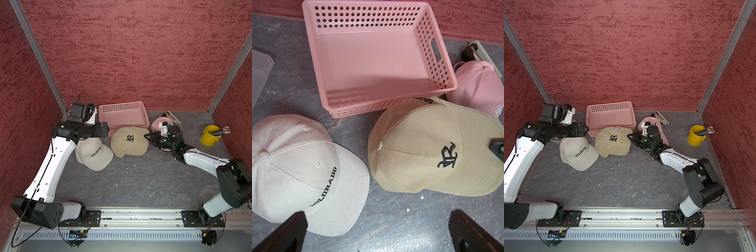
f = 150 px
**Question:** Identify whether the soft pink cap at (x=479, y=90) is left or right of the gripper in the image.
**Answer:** For the soft pink cap at (x=479, y=90), it's right.

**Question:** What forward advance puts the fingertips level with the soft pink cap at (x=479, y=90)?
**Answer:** Still 33.4 centimetres.

